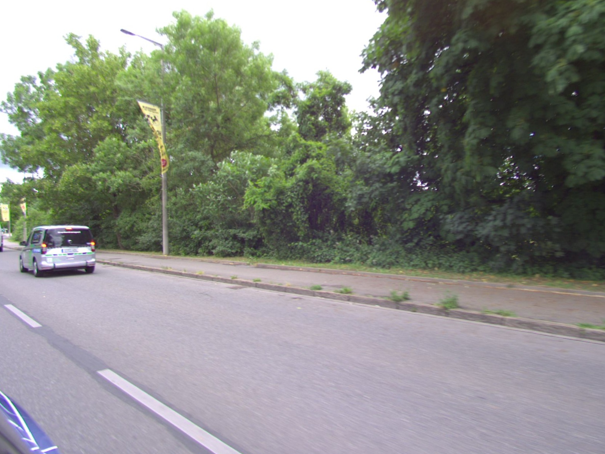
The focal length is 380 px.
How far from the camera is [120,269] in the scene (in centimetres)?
1563

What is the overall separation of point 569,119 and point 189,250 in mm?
17372

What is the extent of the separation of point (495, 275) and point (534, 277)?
2.80ft

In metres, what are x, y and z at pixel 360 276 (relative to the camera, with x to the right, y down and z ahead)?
(1.57, 1.29, 10.25)

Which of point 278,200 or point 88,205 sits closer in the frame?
point 278,200

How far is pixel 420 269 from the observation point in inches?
426

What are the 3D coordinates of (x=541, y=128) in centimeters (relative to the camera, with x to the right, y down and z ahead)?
(485, -194, 752)

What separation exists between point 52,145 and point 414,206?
27.0m

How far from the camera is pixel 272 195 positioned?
1463 centimetres

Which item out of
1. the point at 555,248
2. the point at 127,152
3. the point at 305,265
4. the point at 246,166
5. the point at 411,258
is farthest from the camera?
the point at 127,152

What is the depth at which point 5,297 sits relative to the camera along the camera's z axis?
8896 millimetres

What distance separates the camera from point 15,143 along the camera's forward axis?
98.9ft

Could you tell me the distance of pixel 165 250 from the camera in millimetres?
20461

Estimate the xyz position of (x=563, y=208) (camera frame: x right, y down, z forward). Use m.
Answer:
(6.56, -0.45, 9.28)

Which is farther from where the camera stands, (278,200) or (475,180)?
(278,200)

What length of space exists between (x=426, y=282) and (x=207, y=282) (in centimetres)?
619

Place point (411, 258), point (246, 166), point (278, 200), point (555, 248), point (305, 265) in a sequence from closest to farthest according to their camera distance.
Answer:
point (555, 248) < point (411, 258) < point (305, 265) < point (278, 200) < point (246, 166)

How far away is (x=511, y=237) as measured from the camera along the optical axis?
913cm

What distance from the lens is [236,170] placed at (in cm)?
1581

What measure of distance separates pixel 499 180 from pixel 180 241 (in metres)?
18.7

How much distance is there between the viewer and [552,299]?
21.6 ft

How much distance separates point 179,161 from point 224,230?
704 centimetres

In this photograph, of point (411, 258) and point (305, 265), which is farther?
point (305, 265)
